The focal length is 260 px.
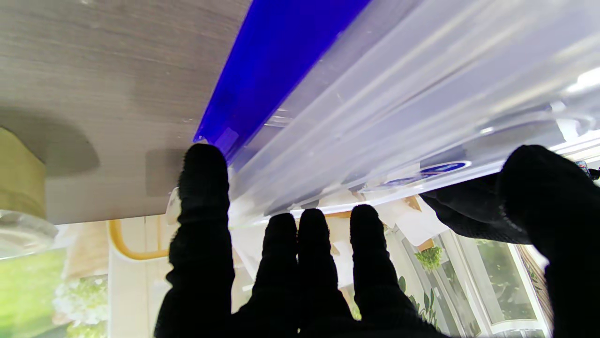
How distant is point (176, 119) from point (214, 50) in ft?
0.236

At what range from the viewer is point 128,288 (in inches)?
14.83

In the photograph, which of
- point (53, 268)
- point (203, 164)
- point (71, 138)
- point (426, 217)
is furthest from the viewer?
point (426, 217)

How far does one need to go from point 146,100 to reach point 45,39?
1.97 inches

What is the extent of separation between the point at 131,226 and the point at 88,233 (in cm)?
5.5

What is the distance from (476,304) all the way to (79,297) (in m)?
1.020

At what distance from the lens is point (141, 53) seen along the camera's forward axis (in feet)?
0.366

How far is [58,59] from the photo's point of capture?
0.105 meters

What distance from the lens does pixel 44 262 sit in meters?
0.348

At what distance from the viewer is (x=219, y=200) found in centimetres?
8.0

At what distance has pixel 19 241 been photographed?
0.484ft

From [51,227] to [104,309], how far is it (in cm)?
27.6

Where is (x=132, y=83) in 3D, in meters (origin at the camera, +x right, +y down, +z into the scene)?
(-0.087, -0.042, 0.128)

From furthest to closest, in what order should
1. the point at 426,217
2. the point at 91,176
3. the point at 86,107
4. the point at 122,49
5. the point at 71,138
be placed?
the point at 426,217
the point at 91,176
the point at 71,138
the point at 86,107
the point at 122,49

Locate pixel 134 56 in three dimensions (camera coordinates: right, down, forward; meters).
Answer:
(-0.076, -0.049, 0.112)

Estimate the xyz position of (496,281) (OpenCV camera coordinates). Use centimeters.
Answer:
(63.1, 38.1, 84.1)

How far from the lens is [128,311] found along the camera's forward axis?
364mm

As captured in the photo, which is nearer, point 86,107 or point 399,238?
point 86,107

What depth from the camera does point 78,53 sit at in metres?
0.105

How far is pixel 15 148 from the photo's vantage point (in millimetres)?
149

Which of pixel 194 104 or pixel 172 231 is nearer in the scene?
pixel 194 104

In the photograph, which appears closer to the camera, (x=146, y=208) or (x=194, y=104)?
(x=194, y=104)

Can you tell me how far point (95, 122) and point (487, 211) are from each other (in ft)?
0.880
